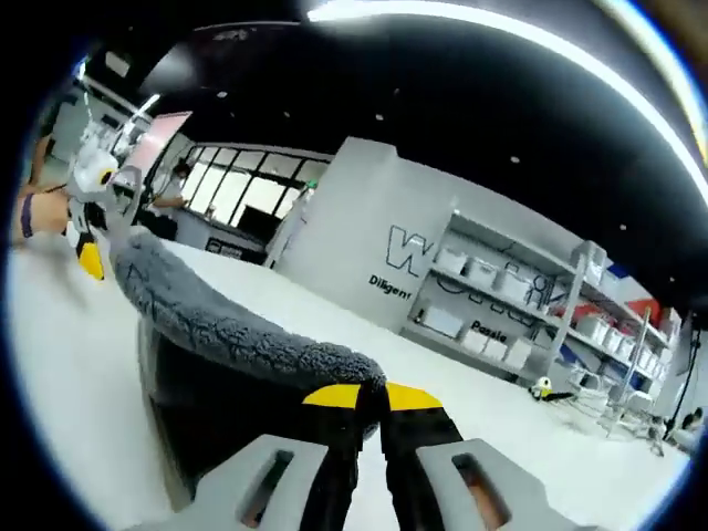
* **the point at (x=510, y=431) depth (from camera):** 32 cm.
* **closer to camera (the point at (x=313, y=168) vs the point at (x=374, y=237)):** The point at (x=374, y=237).
* **distance to the point at (x=289, y=167) minus distance to the point at (x=447, y=282):** 119 cm.
* **depth to the point at (x=450, y=282):** 245 cm.
* **lens-to-point at (x=385, y=243) distance:** 267 cm.
